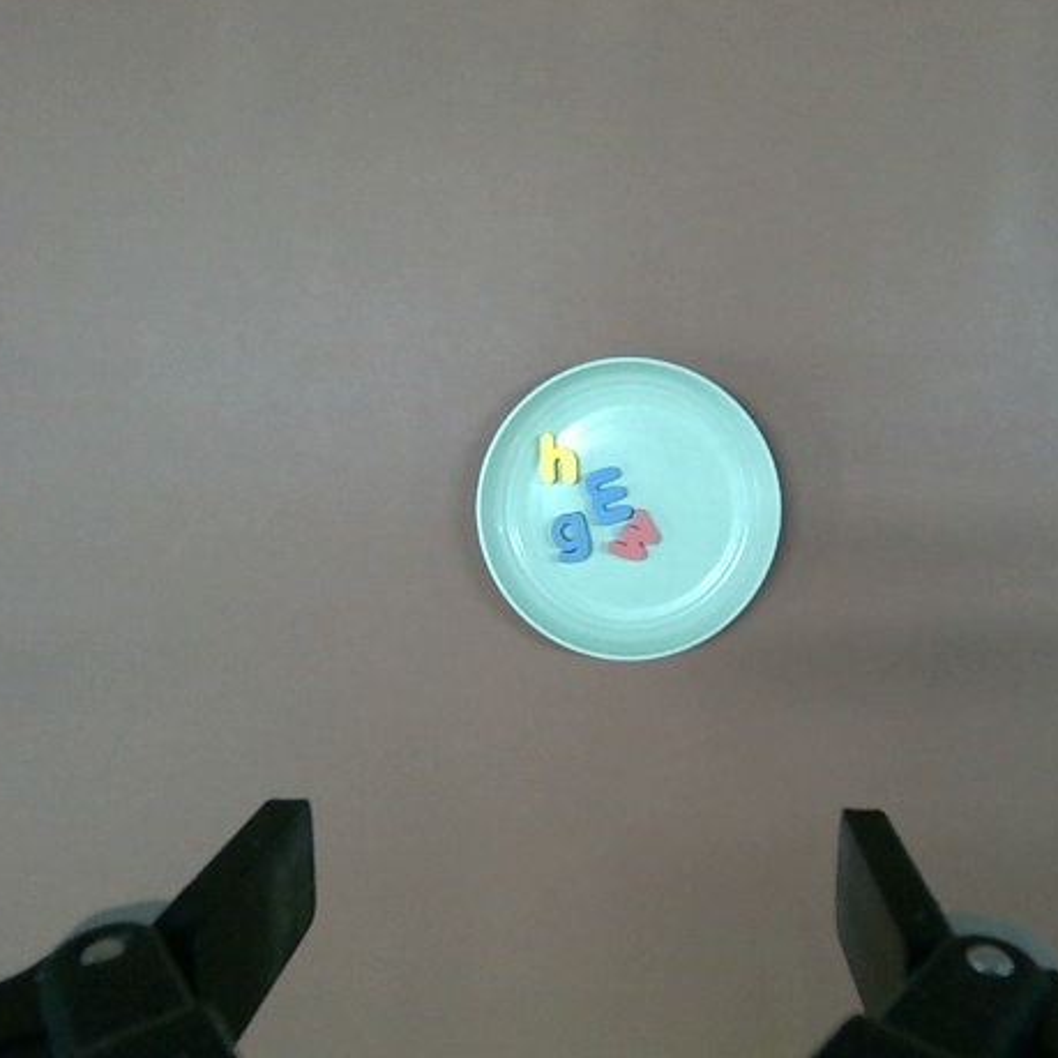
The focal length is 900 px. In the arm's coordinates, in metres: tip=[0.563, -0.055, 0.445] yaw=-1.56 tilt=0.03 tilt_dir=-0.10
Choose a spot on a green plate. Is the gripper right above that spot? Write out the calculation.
Green plate: at (704, 602)
Spot straight below the gripper: (618, 571)
Error right in the image ≈ 0.058 m
Error up in the image ≈ -0.021 m
Image right, in the arm's axes = (cos(yaw), sin(yaw)) = (cos(-1.56), sin(-1.56)) = (0.011, -1.000)
Image up, in the arm's axes = (-sin(yaw), cos(yaw)) = (1.000, 0.011)
Move = error right × image right + error up × image up = 0.058 × (0.011, -1.000) + (-0.021) × (1.000, 0.011) = (-0.020, -0.058) m
New position = tip + move = (0.563, -0.055) + (-0.020, -0.058) = (0.543, -0.113) m
Length of the move = √((-0.020)² + (-0.058)²) = 0.061 m
Lined up (within 0.02 m)? 0.061 ≥ 0.02, so no
